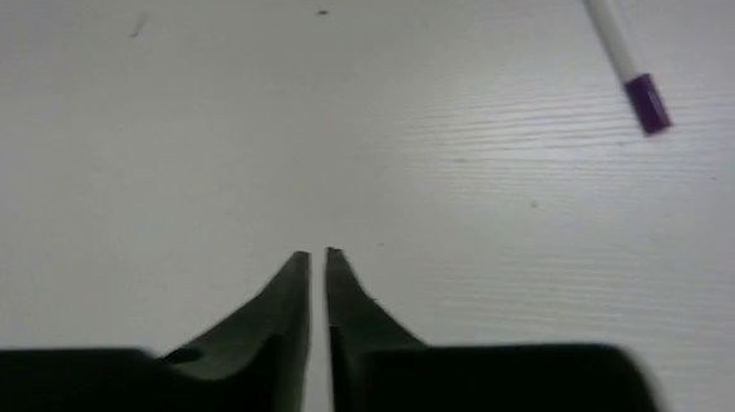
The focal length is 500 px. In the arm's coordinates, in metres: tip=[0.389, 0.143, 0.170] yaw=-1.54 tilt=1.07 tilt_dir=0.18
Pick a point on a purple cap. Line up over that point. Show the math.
Purple cap: pixel (649, 105)
Going straight down, the gripper lands at: (394, 271)
Error right in the picture ≈ 0.140 m
Error up in the picture ≈ 0.083 m
Picture right, in the arm's axes = (cos(yaw), sin(yaw)) = (cos(-1.54), sin(-1.54)) = (0.031, -1.000)
Picture up, in the arm's axes = (-sin(yaw), cos(yaw)) = (1.000, 0.031)
Move = error right × picture right + error up × picture up = 0.140 × (0.031, -1.000) + 0.083 × (1.000, 0.031) = (0.087, -0.137) m
New position = tip + move = (0.389, 0.143) + (0.087, -0.137) = (0.476, 0.006) m
Length of the move = √(0.087² + (-0.137)²) = 0.162 m
Lined up before moving (within 0.02 m)? 0.162 ≥ 0.02, so no
